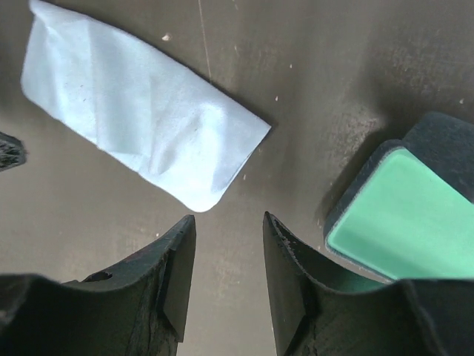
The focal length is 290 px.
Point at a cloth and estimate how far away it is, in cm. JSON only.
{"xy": [141, 111], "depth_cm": 16.5}
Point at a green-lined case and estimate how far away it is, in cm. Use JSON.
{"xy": [404, 214], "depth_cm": 15.6}
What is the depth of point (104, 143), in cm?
17.9
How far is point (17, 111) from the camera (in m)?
0.18
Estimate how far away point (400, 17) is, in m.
0.12
